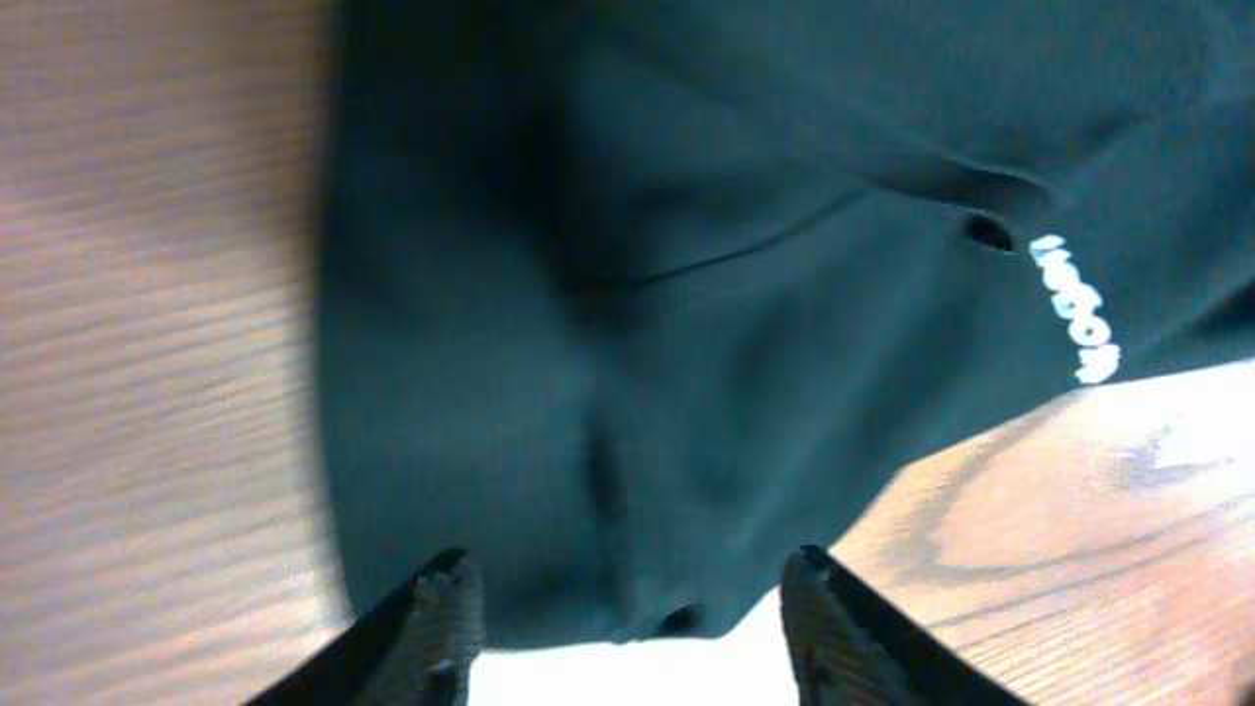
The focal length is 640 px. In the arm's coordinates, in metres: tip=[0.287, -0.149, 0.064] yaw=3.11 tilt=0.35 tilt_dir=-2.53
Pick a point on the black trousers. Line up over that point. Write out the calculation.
Black trousers: at (687, 295)
Going straight down, the gripper lands at: (547, 412)
Offset right in the image: about 0.037 m
Offset up in the image: about 0.030 m
Image right, in the arm's axes = (cos(yaw), sin(yaw)) = (cos(3.11), sin(3.11)) = (-1.000, 0.032)
Image up, in the arm's axes = (-sin(yaw), cos(yaw)) = (-0.032, -1.000)
Move = offset right * image right + offset up * image up = 0.037 * (-1.000, 0.032) + 0.030 * (-0.032, -1.000) = (-0.038, -0.029) m
Goal = tip + move = (0.287, -0.149) + (-0.038, -0.029) = (0.249, -0.178) m
Length of the move = sqrt((-0.038)^2 + (-0.029)^2) = 0.048 m
Lined up already (within 0.02 m)? 0.048 >= 0.02, so no
